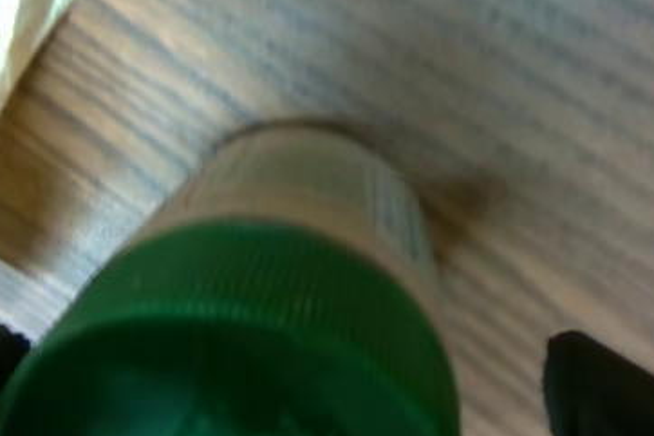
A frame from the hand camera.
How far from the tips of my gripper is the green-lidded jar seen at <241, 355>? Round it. Something like 3 cm.
